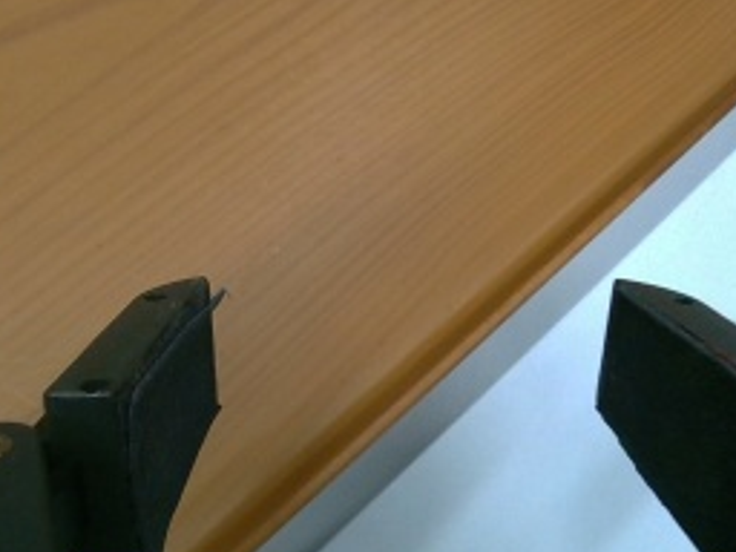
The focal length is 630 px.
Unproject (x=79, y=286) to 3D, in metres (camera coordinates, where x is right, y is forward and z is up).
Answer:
(-0.064, 0.135, -0.002)

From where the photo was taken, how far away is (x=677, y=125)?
0.17 metres

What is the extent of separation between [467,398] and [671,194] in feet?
0.25

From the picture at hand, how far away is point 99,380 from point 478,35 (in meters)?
0.14

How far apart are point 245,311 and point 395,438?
4.2 cm

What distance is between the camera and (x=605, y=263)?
151 millimetres

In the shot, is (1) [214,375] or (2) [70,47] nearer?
(1) [214,375]

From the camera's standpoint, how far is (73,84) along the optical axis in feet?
0.51

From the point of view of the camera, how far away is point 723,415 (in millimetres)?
74

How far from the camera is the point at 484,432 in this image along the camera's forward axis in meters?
0.13

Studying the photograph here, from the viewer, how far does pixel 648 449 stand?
89 mm

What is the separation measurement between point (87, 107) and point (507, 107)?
106mm

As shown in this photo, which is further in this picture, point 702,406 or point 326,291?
point 326,291

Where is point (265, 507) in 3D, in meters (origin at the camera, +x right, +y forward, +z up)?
(-0.020, 0.118, -0.044)

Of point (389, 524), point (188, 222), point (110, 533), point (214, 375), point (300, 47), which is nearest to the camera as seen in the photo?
point (110, 533)

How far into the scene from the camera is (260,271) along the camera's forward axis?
140 millimetres

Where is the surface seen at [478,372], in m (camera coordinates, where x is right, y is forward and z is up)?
(0.024, 0.137, -0.021)

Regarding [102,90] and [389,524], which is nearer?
[389,524]

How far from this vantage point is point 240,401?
0.422 feet

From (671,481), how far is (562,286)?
0.07 meters

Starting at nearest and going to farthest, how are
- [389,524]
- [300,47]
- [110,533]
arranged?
[110,533] < [389,524] < [300,47]

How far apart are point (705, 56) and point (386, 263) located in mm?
112

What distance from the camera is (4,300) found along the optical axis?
13.2 cm
